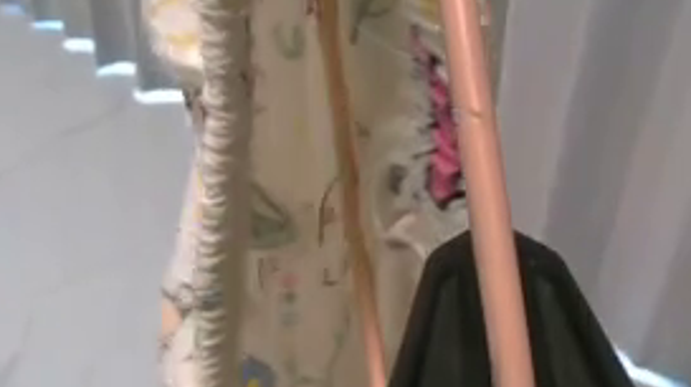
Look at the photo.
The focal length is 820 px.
**distance camera the surface at (143,297)
Tell me briefly.**
Approximately 1.67 metres.

**Tell me the distance from the camera to the surface at (679,130). Answer in a sentence.**
That's 1.28 metres.

**Relative to the camera, is the surface at (36,284) nearer than the surface at (591,107)? Answer yes or no.**
No.

**What's the distance to the surface at (608,294) from the camera position? Tell me briefly.**
1.51 metres or so.

**Please report the distance between the lens and the surface at (570,16). Tell me briefly.**
Maybe 1.33 metres.

**Please tell me the depth of the surface at (591,271) as seen from the camera. Tell me briefly.**
1.52 metres.

